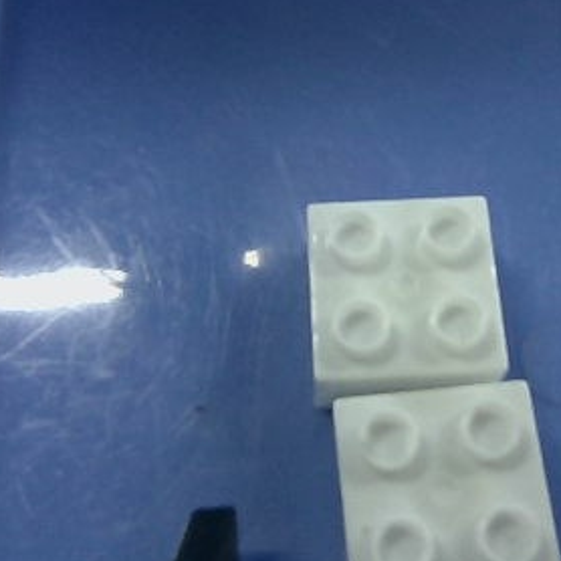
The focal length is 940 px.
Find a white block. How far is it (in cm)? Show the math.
Location: (446, 503)
Edge pixels: (344, 506), (545, 486)
Size in pixels = sqrt((545 - 344)**2 + (506 - 486)**2) = 202 px
Real size ~ 3.2 cm
Depth = focal length * real size / size in pixels = 940 * 3.2 / 202 = 14.9 cm
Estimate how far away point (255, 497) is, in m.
0.164
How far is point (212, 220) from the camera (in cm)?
18.5
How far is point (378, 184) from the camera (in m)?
0.189
